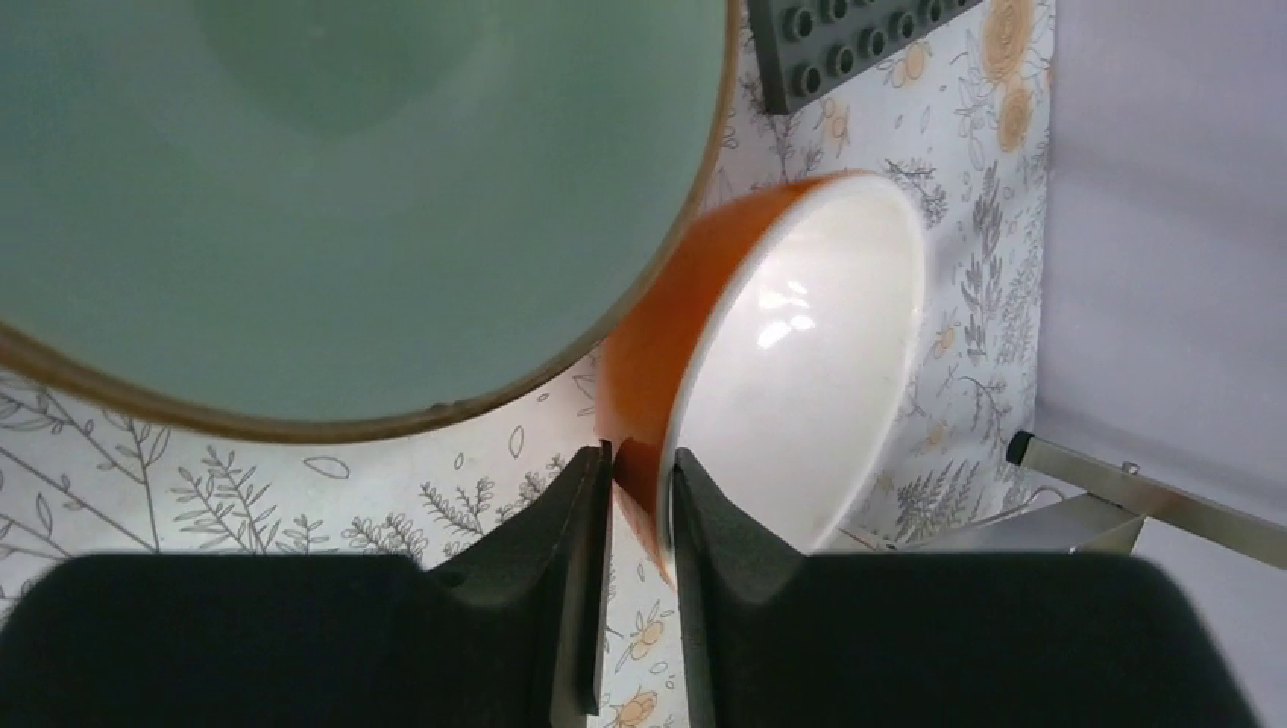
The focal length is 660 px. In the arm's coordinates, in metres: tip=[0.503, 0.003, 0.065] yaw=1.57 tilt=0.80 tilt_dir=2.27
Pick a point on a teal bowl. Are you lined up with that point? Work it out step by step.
Teal bowl: pixel (351, 197)
Where the gripper would land, going straight down: (528, 382)
Gap right in the picture ≈ -0.049 m
Gap up in the picture ≈ 0.059 m
Picture right, in the arm's axes = (cos(yaw), sin(yaw)) = (cos(1.57), sin(1.57)) = (0.001, 1.000)
Picture up, in the arm's axes = (-sin(yaw), cos(yaw)) = (-1.000, 0.001)
Move = gap right × picture right + gap up × picture up = -0.049 × (0.001, 1.000) + 0.059 × (-1.000, 0.001) = (-0.059, -0.049) m
Target = tip + move = (0.503, 0.003) + (-0.059, -0.049) = (0.444, -0.046) m
Distance to move = √((-0.059)² + (-0.049)²) = 0.077 m
Lined up (within 0.02 m)? 0.077 ≥ 0.02, so no
